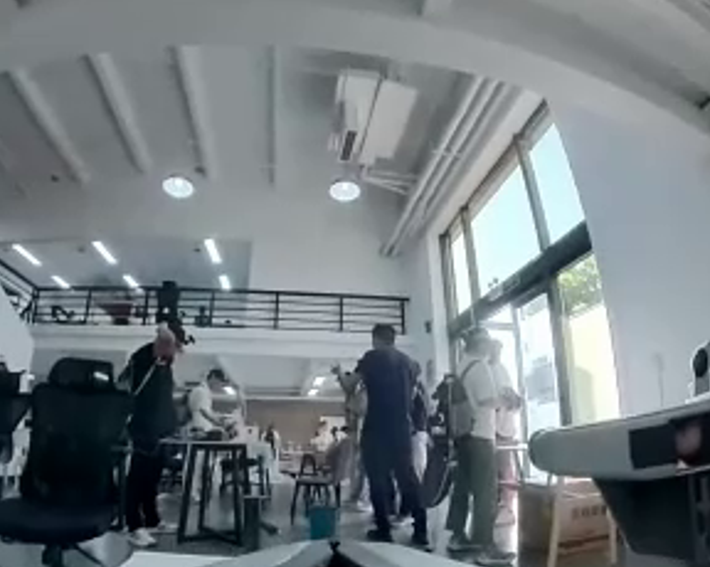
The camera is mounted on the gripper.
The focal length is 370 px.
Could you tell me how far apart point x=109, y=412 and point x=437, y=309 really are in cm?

576

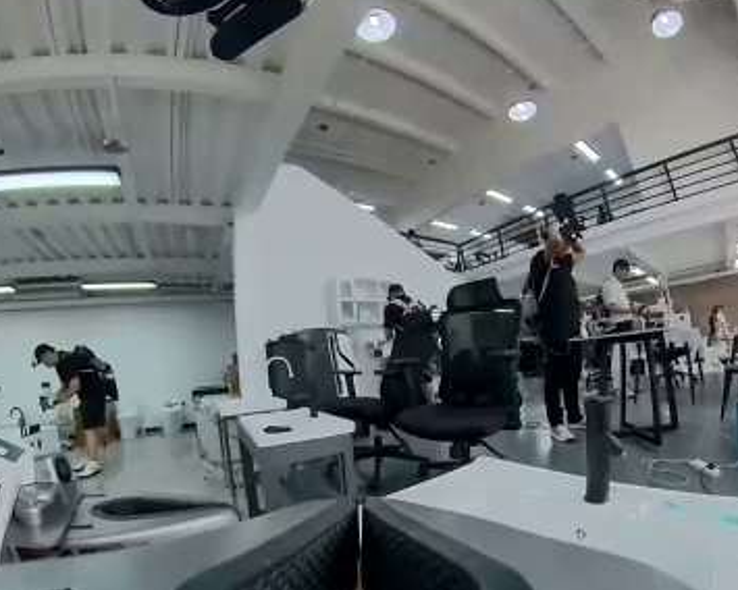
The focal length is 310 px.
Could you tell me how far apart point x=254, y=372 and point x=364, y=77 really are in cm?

612

